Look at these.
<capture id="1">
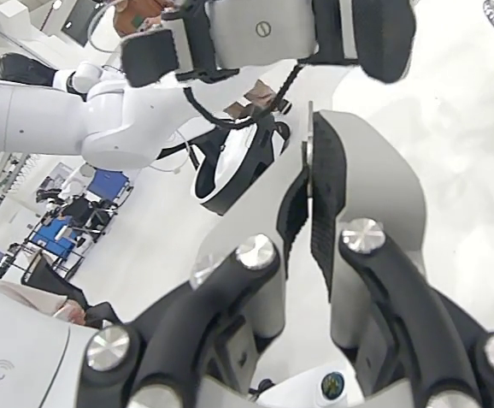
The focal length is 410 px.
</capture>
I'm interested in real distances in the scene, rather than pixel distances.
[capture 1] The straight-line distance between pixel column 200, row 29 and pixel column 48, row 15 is 257.5 inches.
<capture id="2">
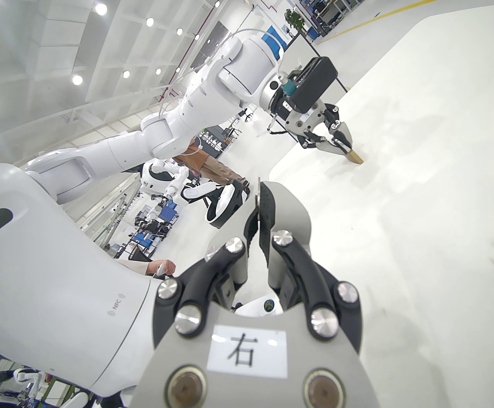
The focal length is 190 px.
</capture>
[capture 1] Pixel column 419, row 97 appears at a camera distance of 16.4 inches.
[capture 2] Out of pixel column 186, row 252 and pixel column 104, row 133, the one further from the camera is pixel column 104, row 133.
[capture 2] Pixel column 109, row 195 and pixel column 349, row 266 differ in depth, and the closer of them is pixel column 349, row 266.
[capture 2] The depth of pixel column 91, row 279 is 12.2 inches.
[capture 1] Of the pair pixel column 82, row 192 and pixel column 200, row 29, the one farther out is pixel column 82, row 192.
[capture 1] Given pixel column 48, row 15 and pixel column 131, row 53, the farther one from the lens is pixel column 48, row 15.
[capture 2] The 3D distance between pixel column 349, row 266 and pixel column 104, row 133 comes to 232.0 inches.
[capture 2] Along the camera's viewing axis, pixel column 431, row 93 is 10.6 inches out.
